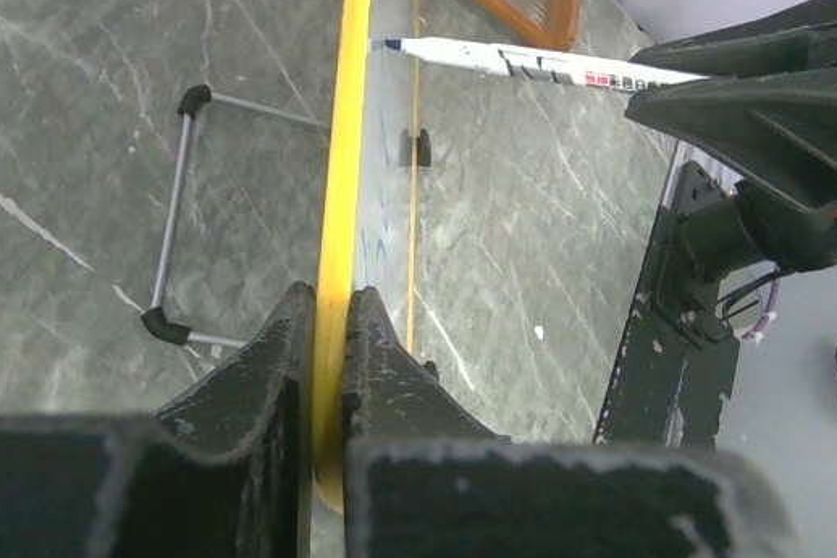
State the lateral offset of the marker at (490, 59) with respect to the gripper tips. 4 cm to the right
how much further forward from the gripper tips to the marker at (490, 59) 10 cm
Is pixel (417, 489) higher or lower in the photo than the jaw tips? lower
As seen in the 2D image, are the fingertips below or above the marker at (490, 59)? below
